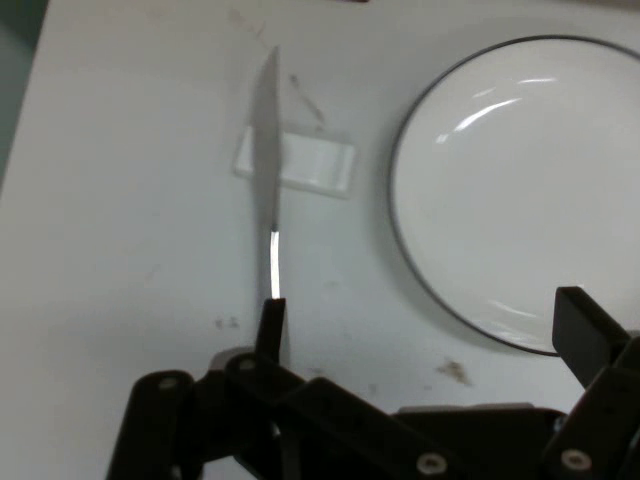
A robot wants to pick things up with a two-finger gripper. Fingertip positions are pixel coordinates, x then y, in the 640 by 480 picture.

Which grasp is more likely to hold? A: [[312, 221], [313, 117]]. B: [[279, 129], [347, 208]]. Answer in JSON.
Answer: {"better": "A", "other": "finger_hits_object"}

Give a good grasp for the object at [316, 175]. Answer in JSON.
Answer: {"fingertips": [[285, 204], [308, 126]]}

